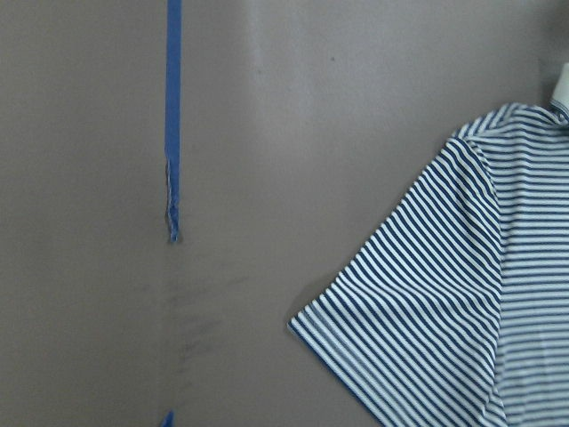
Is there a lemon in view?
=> No
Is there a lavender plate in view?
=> No
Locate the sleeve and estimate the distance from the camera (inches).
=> [427, 328], 12.8 inches
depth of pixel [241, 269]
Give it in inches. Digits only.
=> 11.7
